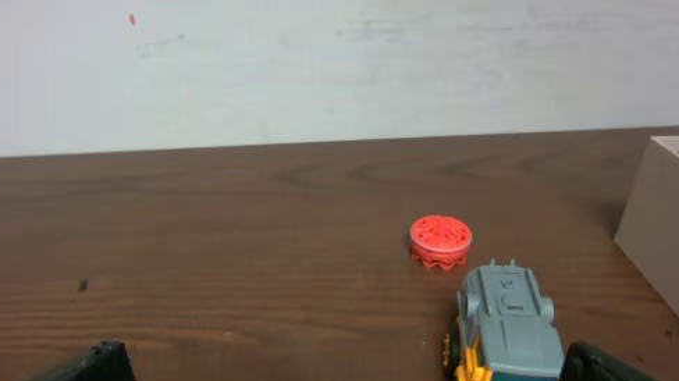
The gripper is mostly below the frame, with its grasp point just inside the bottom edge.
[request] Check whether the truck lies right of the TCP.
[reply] Yes.
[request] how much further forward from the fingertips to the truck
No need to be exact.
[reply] 10 centimetres.
